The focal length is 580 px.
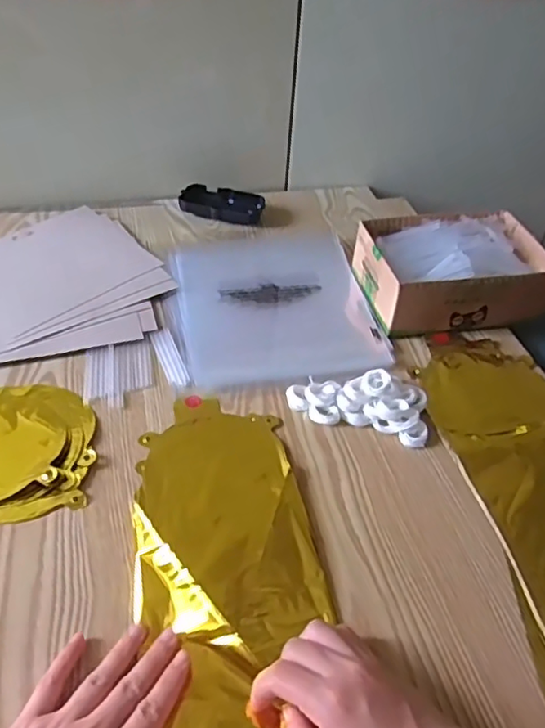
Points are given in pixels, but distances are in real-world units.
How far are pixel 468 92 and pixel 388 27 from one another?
0.151 m

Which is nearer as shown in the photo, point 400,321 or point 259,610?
point 259,610

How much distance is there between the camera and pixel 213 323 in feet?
2.058

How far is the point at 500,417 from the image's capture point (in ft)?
1.827

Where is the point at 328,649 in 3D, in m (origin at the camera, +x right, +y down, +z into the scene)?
(0.035, 0.175, 0.365)

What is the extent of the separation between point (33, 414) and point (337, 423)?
27.6 centimetres

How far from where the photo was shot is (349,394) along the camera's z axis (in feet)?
1.811

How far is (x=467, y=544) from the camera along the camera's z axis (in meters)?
0.468

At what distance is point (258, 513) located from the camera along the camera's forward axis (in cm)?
46.7

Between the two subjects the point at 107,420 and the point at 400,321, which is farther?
the point at 400,321

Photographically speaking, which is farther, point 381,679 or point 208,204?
point 208,204

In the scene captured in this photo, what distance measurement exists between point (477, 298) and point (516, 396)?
0.355 feet

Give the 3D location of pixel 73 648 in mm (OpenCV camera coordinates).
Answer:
(-131, 186, 384)

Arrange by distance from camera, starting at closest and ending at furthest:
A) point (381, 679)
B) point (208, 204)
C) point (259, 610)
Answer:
point (381, 679) → point (259, 610) → point (208, 204)

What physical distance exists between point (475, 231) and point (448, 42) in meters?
0.358

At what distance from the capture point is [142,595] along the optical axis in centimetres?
41.8

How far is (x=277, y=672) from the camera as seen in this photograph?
353mm

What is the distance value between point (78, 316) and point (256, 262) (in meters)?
0.222

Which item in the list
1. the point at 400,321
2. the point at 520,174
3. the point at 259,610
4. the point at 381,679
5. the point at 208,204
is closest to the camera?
the point at 381,679

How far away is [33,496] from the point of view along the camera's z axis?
471 millimetres

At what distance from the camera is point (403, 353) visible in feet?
2.025

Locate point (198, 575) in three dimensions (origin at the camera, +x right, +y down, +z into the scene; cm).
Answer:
(-5.4, 15.3, 42.6)

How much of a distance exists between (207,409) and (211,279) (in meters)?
0.192
